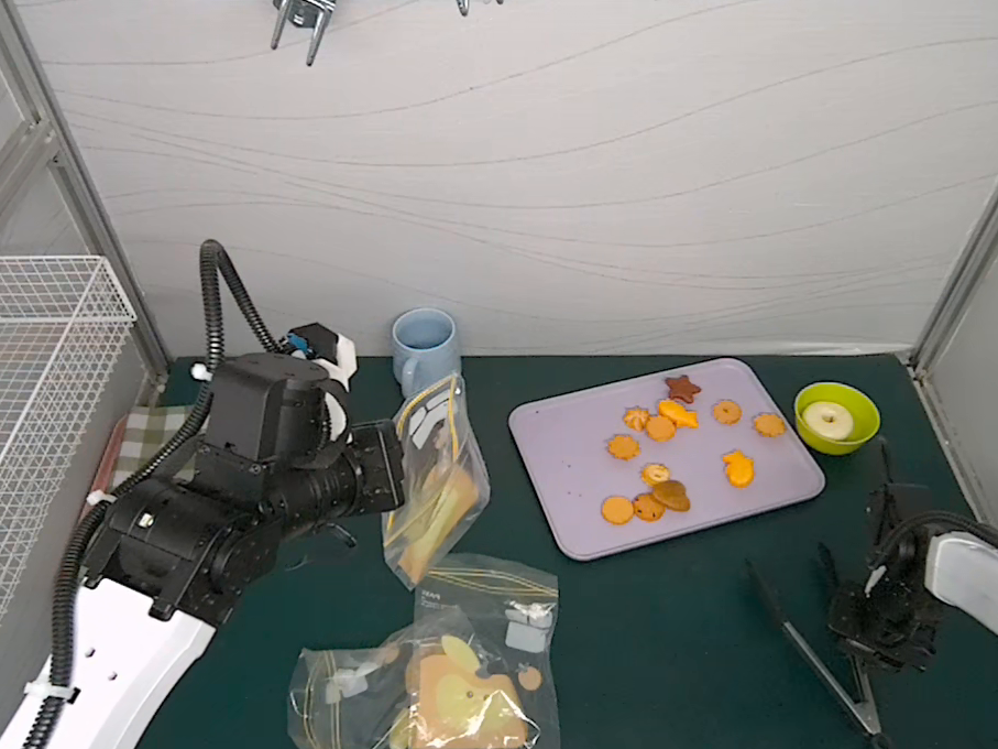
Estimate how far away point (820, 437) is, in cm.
111.8
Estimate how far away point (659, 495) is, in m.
1.066
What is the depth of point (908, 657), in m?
0.835
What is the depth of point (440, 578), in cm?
97.3
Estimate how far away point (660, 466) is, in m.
1.113
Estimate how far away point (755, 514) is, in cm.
102.7
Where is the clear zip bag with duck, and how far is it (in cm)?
(435, 688), 86.1 cm
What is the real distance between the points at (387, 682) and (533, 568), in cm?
23.3
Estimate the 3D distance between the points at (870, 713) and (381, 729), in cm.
52.8
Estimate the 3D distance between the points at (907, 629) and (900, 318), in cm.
58.2
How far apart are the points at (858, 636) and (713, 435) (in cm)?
38.5
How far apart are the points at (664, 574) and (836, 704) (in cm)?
23.8
